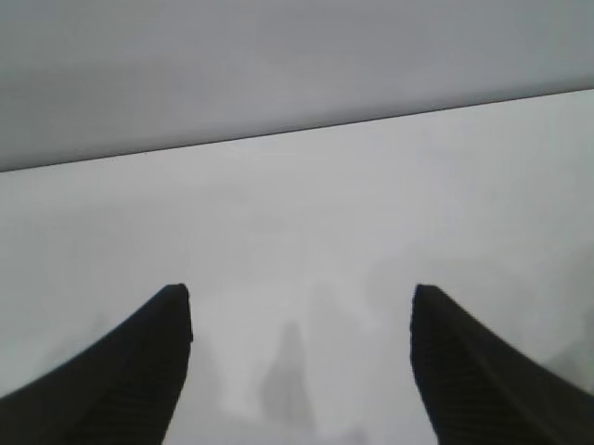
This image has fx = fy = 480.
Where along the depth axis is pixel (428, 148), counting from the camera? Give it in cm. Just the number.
32.7
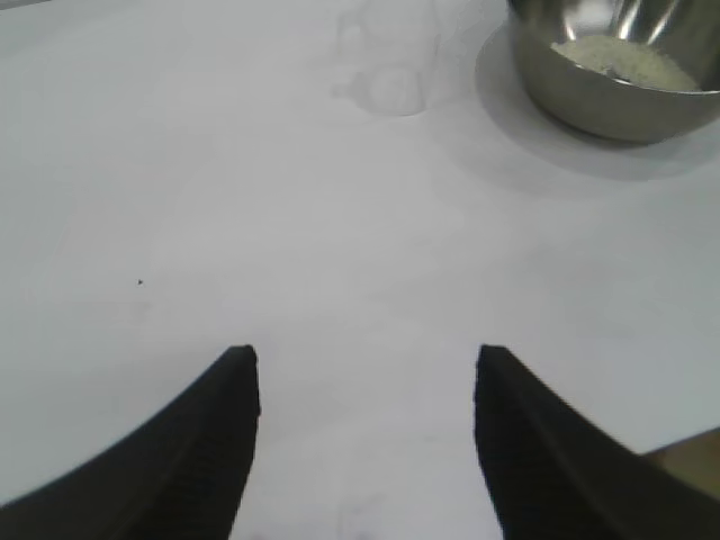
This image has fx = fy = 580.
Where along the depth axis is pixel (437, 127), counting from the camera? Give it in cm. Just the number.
47.2
